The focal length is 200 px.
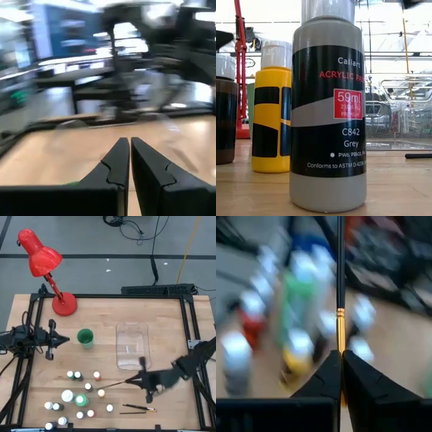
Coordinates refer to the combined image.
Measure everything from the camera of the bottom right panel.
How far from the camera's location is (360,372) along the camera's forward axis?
76mm

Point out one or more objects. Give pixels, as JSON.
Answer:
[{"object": "thin dark-handled brush", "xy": [339, 287]}]

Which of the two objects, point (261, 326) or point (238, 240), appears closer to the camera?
point (261, 326)

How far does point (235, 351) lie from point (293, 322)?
0.117 metres

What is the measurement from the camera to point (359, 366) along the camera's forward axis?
0.083 meters

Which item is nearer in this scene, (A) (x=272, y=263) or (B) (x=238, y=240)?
(A) (x=272, y=263)

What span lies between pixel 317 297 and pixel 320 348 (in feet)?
0.307

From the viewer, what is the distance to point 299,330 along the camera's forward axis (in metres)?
0.326

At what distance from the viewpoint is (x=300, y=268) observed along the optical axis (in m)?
0.269

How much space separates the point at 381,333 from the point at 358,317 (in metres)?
0.171

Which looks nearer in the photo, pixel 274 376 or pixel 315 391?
pixel 315 391

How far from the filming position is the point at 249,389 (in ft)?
0.910

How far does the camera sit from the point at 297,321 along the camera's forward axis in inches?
12.28

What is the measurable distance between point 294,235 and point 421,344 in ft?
1.452

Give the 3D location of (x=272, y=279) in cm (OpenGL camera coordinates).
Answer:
(-10.4, 8.8, -38.8)

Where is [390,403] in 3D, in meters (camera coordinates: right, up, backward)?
(0.016, -0.019, -0.047)

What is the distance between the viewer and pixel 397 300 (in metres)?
0.602

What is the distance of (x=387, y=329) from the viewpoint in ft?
1.633
